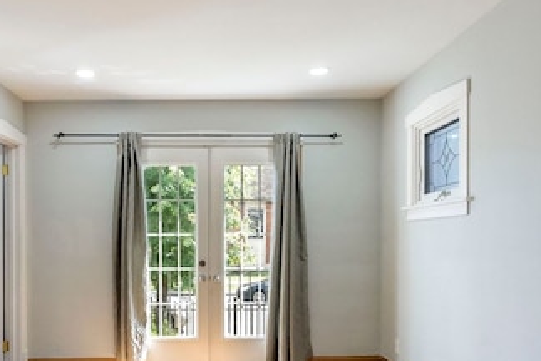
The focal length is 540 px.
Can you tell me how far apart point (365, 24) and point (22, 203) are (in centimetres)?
306

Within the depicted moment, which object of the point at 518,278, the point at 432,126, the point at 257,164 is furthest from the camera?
the point at 257,164

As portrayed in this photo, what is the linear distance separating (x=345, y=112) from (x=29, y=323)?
3357 mm

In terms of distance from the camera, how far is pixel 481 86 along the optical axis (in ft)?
10.8

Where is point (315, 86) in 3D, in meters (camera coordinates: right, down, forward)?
(0.34, -0.74, 4.53)

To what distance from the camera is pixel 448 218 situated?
363cm

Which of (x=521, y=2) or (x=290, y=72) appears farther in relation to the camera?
(x=290, y=72)

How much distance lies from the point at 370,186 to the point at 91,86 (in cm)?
254

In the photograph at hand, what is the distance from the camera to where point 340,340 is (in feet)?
15.5

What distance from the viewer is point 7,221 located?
4323 mm

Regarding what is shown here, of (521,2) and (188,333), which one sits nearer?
(521,2)

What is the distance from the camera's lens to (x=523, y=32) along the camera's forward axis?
115 inches

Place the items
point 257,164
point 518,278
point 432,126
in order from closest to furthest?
point 518,278
point 432,126
point 257,164

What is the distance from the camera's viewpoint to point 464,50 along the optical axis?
3.52 m

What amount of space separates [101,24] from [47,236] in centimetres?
220

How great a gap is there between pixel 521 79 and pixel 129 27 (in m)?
2.10

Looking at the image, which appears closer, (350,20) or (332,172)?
(350,20)

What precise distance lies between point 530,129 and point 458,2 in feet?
2.63

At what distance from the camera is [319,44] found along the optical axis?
359cm

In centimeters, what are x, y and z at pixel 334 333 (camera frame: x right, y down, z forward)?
(56, 136, 472)

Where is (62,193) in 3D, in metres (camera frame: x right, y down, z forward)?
(-1.83, 0.11, 4.59)

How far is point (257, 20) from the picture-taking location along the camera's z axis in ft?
10.4

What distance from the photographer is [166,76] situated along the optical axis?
4089 mm
